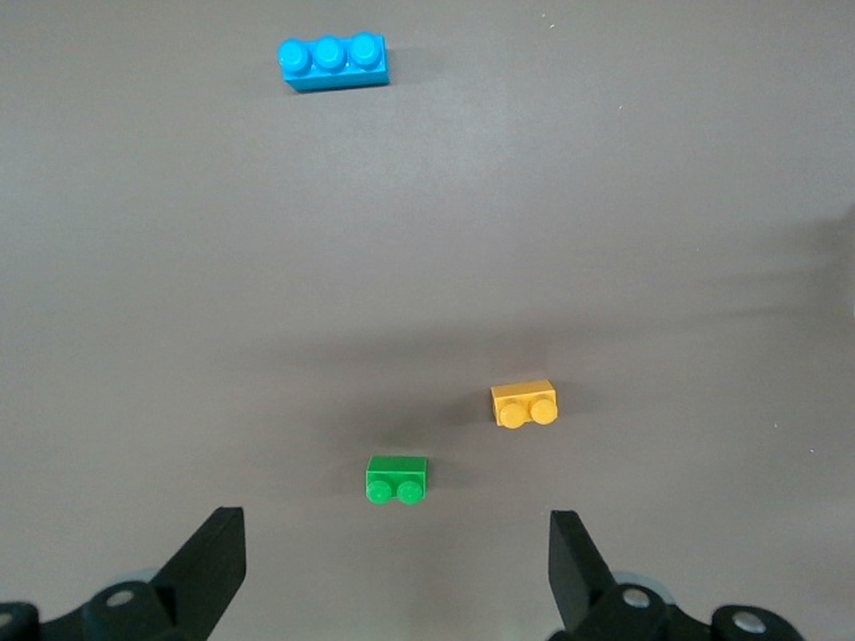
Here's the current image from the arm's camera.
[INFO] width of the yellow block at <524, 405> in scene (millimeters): 44
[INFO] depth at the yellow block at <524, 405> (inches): 20.6
